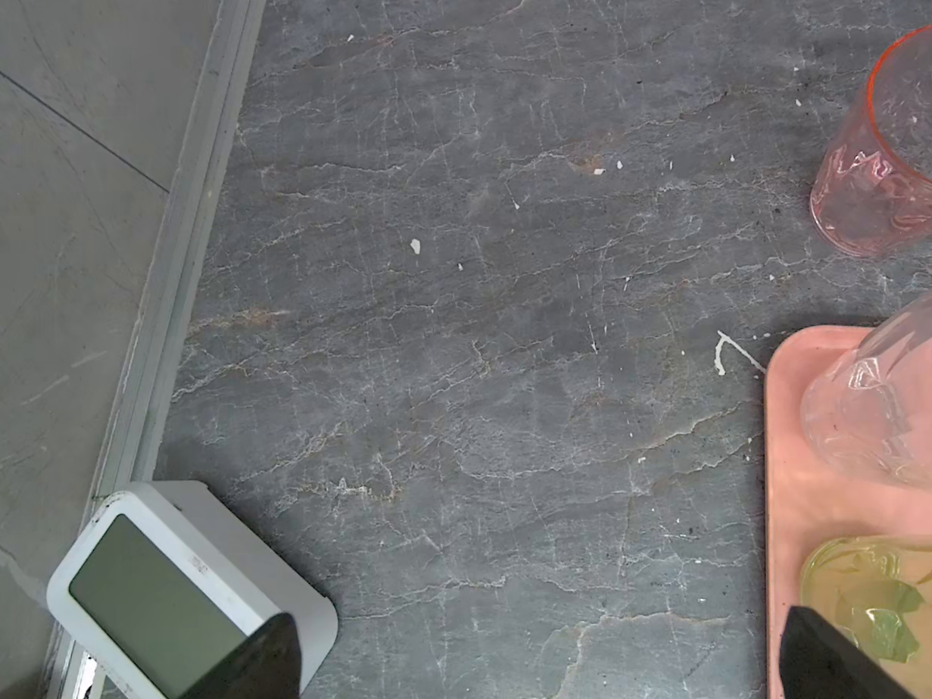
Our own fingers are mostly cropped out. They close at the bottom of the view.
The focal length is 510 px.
From the fingertips, how far forward (along the gripper axis) is the tray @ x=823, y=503, in metres?
0.153 m
Which way to the tray from the tool tip, left or right?
right
